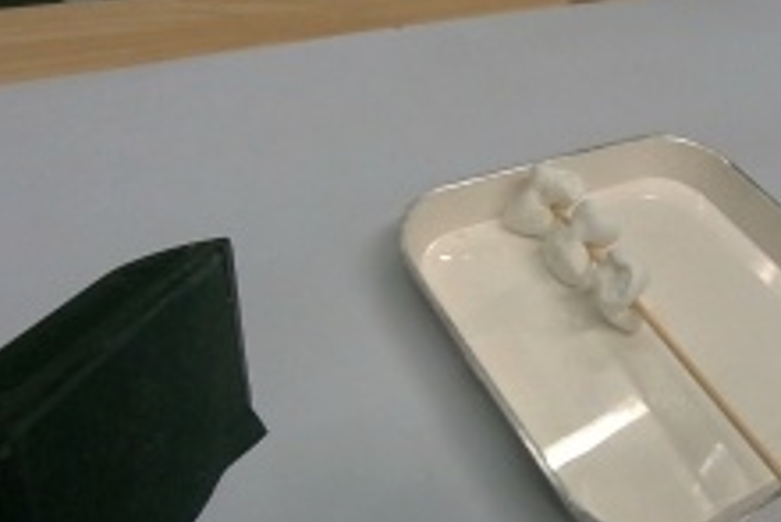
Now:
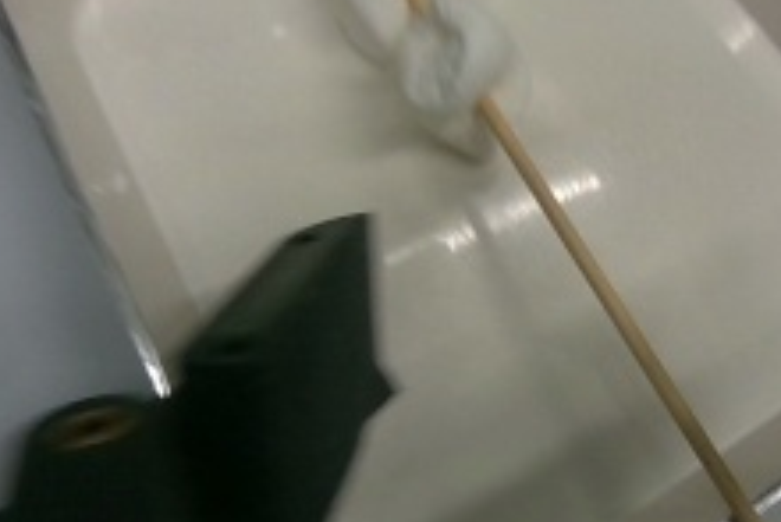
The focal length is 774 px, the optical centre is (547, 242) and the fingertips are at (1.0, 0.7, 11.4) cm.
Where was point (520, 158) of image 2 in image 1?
[658, 328]
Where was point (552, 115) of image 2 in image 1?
[667, 308]
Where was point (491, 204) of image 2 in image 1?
[639, 354]
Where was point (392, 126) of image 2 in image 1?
[584, 317]
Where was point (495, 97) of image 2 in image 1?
[641, 299]
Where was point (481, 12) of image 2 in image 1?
[631, 256]
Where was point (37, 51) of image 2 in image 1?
[428, 281]
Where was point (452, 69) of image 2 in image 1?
[625, 285]
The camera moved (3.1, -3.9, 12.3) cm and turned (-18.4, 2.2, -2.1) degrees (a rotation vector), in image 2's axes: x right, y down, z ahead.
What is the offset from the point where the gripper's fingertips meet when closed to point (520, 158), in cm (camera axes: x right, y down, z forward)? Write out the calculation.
Same point in image 1: (658, 328)
Lens distortion: small
With the camera's turn undone = (658, 328) rotated by (18.4, -2.2, 2.1) degrees = (630, 80)
Shift in x = 630 - 520 = 110 px
Pixels from centre = 630 - 547 = 83 px
Depth = (focal length * move right - pixels from centre * move ahead) / shift = (774 * 3.1 - 83 * 12.3) / 110 = (2399.4 - 1020.9) / 110 = 1378.5 / 110 = 12.5 cm
Right of the camera = (x - centre x) * depth / focal length = (520 - 547) * 12.5 / 774 = -0.4 cm
Down from the camera = (y - centre y) * depth / focal length = (158 - 242) * 12.5 / 774 = -1.4 cm
From the fingertips = (right, down, depth) - fingertips = (-0.4, -1.4, 12.5) - (1.0, 0.7, 11.4) = (-1.4, -2.1, 1.1) cm
Between the fingers? no
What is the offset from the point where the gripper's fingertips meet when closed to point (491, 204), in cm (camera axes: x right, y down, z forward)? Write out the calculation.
Same point in image 1: (639, 354)
Lens distortion: small
With the camera's turn undone = (639, 354) rotated by (18.4, -2.2, 2.1) degrees = (610, 106)
Shift in x = 610 - 491 = 119 px
Pixels from centre = 610 - 547 = 63 px
Depth = (focal length * move right - pixels from centre * move ahead) / shift = (774 * 3.1 - 63 * 12.3) / 119 = (2399.4 - 774.9) / 119 = 1624.5 / 119 = 13.7 cm
Right of the camera = (x - centre x) * depth / focal length = (491 - 547) * 13.7 / 774 = -1.0 cm
Down from the camera = (y - centre y) * depth / focal length = (204 - 242) * 13.7 / 774 = -0.7 cm
From the fingertips = (right, down, depth) - fingertips = (-1.0, -0.7, 13.7) - (1.0, 0.7, 11.4) = (-2.0, -1.4, 2.3) cm
Between the fingers? no
